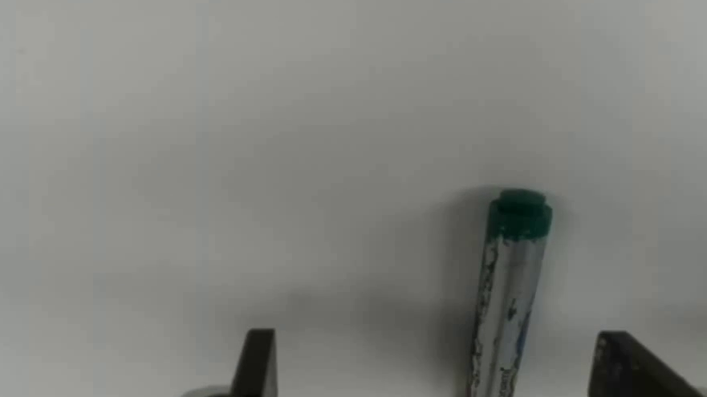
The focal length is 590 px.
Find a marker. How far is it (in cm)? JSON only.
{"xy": [503, 328], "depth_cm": 20.2}
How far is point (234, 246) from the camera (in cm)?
20.9
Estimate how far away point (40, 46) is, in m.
0.181
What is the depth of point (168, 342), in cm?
22.8
